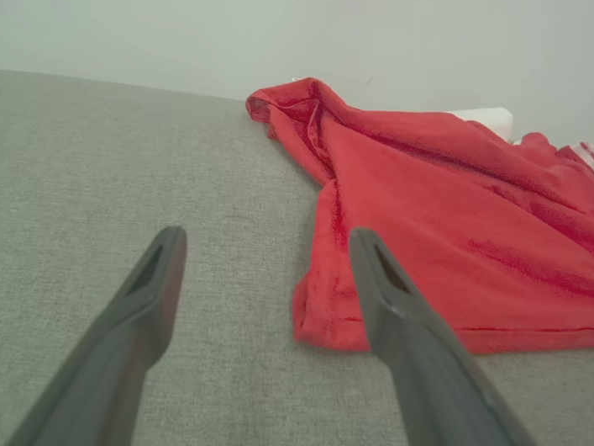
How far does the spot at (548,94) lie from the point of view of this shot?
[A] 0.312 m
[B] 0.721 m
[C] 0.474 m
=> B
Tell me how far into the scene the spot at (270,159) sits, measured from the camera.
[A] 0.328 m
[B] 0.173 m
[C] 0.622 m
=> A
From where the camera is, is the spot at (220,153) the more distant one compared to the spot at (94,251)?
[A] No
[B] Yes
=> B
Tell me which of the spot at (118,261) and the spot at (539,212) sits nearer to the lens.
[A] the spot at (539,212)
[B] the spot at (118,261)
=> B
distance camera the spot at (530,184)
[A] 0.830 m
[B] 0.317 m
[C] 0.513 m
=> B
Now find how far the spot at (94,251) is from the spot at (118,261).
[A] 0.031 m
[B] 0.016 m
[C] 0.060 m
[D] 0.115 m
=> B
